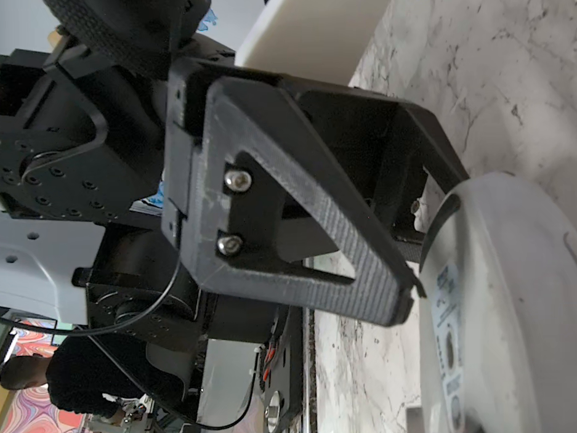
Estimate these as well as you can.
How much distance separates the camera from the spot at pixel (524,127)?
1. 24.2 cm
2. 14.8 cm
2
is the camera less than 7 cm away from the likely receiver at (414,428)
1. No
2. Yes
1
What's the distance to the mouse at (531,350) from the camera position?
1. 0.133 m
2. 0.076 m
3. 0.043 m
2
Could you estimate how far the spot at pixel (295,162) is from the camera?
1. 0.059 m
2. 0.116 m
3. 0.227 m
2
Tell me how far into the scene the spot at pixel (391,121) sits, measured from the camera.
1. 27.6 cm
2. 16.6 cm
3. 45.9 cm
2
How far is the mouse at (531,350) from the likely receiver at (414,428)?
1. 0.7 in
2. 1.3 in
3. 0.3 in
2
